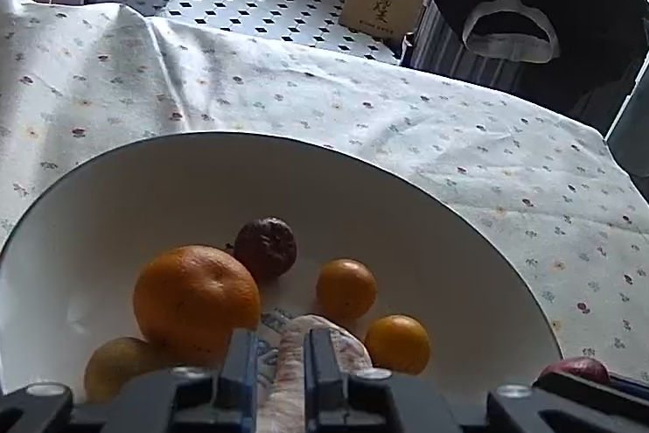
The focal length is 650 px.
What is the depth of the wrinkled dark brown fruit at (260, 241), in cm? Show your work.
Physical size: about 2.6 cm
Opposite edges: (245, 223), (287, 271)
Size in the image = sqrt((287 - 245)^2 + (271 - 223)^2) = 64 px
Depth = focal length * physical size / size in the image = 650 * 2.6 / 64 = 26.4 cm
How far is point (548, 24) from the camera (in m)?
1.093
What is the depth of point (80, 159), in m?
0.312
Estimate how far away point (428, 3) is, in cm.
127.2
